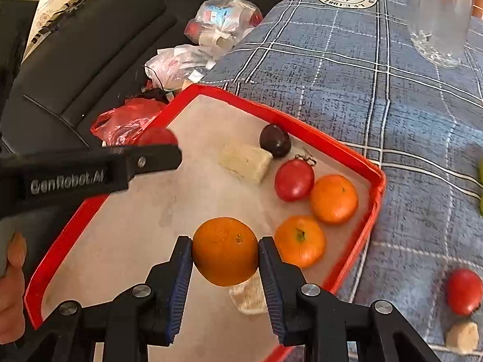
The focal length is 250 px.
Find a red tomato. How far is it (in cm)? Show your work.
Pixel: (294, 177)
Opposite edges: (274, 187), (313, 172)
Apparent size = √((313 - 274)² + (187 - 172)²) = 42 px
True size ≈ 3.1 cm
Distance from the camera = focal length · true size / apparent size = 250 · 3.1 / 42 = 18.5 cm
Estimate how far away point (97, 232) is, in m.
0.22
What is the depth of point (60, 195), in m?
0.08
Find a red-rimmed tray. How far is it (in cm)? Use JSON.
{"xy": [103, 252], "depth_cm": 21.0}
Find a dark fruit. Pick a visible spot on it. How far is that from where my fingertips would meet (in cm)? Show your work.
Where the fingertips would meet: at (225, 248), depth ≈ 12.9 cm
Dark fruit: at (274, 139), depth ≈ 19.4 cm
Forward = object depth - fingertip depth = 19.4 - 12.9 = 6.5 cm
Right of the fingertips ≈ 3.9 cm
Down from the fingertips ≈ -6.8 cm
Total distance = √(forward² + right² + down²) = √(6.5² + 3.9² + (-6.8)²) = 10.2 cm
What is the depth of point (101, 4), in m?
0.69
